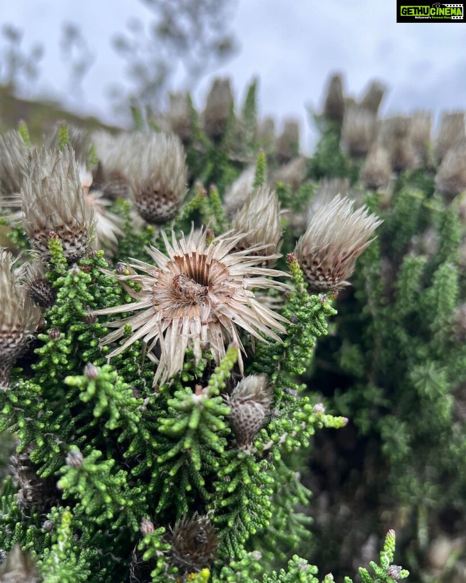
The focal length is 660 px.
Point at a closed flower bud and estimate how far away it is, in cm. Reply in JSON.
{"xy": [56, 204], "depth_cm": 13.6}
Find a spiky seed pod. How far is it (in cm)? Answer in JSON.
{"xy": [196, 300], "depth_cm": 14.2}
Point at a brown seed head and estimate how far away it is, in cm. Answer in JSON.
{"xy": [334, 243], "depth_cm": 14.7}
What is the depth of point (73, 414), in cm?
14.8
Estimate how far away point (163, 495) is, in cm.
14.1
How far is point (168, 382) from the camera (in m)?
0.14
